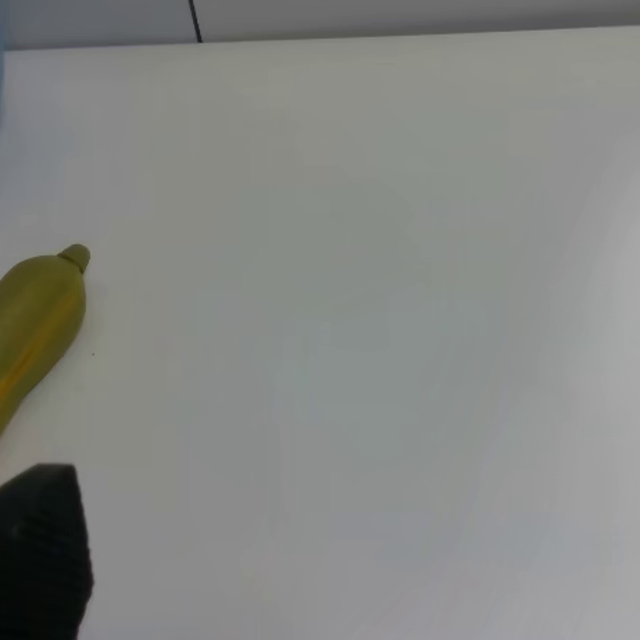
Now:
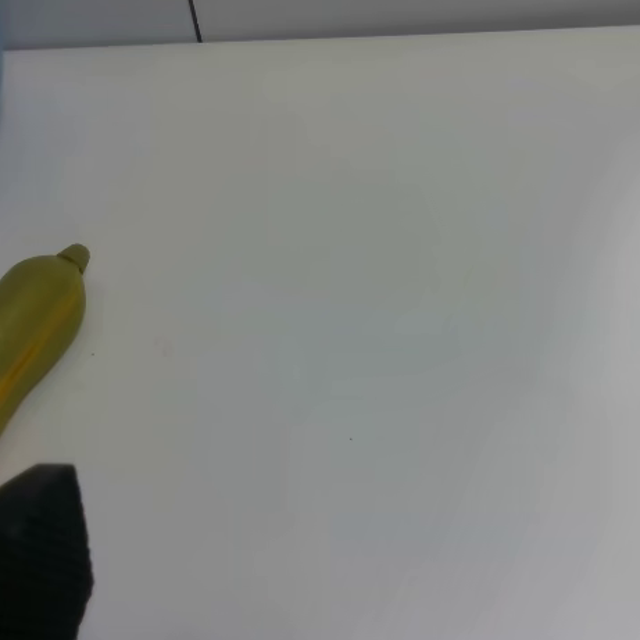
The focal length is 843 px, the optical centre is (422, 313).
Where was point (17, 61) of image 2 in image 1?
[18, 62]
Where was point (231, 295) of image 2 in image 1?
[231, 295]
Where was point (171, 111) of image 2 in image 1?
[171, 111]
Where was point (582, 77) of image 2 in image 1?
[582, 77]
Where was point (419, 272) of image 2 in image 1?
[419, 273]
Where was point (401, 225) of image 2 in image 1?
[401, 225]
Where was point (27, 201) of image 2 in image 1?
[27, 202]
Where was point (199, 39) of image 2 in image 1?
[199, 39]
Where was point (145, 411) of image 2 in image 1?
[145, 411]
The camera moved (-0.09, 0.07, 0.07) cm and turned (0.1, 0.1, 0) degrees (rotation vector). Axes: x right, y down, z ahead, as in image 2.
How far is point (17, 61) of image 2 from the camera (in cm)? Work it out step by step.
Match in image 1: (18, 62)
Lens distortion: small
Corrected for the turn = (18, 62) rotated by (-0.1, -0.1, 0) degrees = (16, 63)
Disparity in y = 63 - 61 = 2 px, too small to triangulate
Depth: about 66.9 cm
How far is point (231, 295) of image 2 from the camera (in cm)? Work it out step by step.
Match in image 1: (231, 295)
Lens distortion: small
Corrected for the turn = (231, 295) rotated by (-0.1, -0.1, 0) degrees = (229, 296)
Disparity in x = 229 - 231 = -2 px, too small to triangulate
Depth: about 51.5 cm
